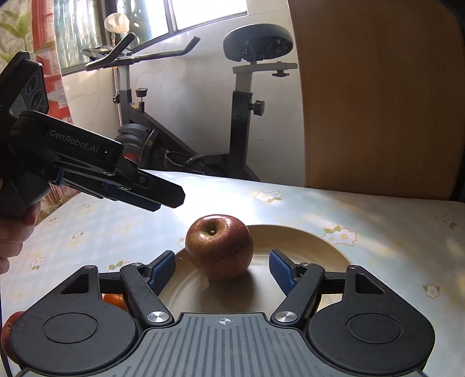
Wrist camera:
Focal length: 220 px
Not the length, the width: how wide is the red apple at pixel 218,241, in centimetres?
That'd be about 6.1 centimetres.

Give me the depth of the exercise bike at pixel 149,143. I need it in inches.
Around 35.2 inches.

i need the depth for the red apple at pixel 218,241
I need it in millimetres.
184 millimetres from the camera.

